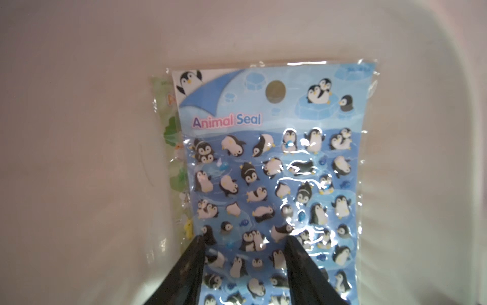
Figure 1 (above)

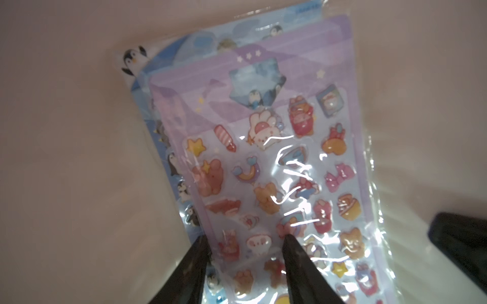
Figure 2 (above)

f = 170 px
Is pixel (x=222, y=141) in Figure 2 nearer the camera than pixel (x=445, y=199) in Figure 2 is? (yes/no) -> Yes.
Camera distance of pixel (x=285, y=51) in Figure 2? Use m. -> 0.082 m.
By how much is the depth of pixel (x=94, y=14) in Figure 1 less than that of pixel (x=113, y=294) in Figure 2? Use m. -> 0.025 m.
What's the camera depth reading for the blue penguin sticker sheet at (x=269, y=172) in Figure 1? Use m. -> 0.101 m.
